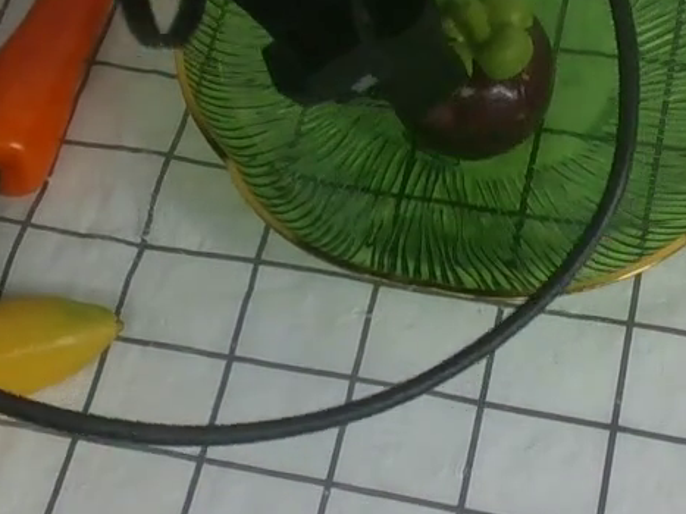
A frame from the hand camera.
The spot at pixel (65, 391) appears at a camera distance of 50.5 centimetres.
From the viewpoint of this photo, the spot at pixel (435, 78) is 42.3 centimetres away.
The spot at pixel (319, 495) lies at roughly 47.4 centimetres from the camera.
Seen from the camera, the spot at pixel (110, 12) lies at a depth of 58.4 centimetres.
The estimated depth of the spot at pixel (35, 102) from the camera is 52.9 centimetres.
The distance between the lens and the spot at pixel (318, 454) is 48.0 centimetres.
